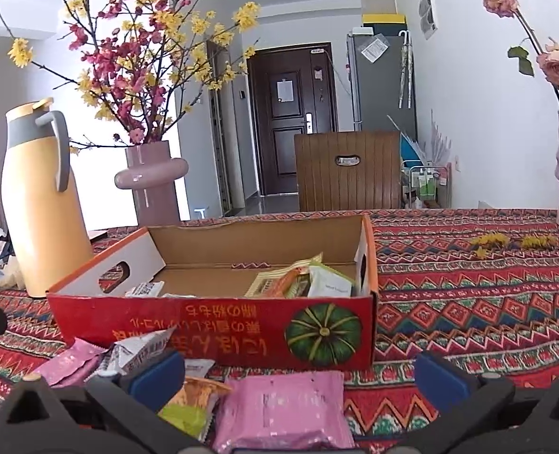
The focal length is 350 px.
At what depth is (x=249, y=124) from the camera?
465.9 centimetres

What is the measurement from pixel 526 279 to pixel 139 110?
661 millimetres

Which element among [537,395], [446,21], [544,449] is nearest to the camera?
[544,449]

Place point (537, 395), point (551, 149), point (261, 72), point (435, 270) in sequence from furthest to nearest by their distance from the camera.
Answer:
point (261, 72)
point (551, 149)
point (435, 270)
point (537, 395)

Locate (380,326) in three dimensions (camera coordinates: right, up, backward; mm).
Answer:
(96, -95, -321)

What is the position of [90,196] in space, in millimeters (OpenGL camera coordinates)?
(-1833, 342, -3090)

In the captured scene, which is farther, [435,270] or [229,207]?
[229,207]

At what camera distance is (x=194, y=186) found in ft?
10.370

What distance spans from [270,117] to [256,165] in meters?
0.710

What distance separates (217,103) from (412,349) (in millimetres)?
3889

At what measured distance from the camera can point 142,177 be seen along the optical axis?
61.9 centimetres

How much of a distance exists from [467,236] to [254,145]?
4.477 meters

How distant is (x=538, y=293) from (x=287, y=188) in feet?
15.385

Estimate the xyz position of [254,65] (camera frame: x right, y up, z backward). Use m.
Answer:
(-0.367, 2.253, -4.561)

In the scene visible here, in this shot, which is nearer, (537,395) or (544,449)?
(544,449)

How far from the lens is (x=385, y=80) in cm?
285.9

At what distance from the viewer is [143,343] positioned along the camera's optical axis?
0.248 metres

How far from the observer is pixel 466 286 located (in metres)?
0.373

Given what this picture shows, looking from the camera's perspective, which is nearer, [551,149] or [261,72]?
[551,149]

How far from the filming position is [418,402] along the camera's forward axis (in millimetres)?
215

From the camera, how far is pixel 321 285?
354mm

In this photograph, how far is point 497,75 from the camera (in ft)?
3.682

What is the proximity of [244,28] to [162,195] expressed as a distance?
341 millimetres
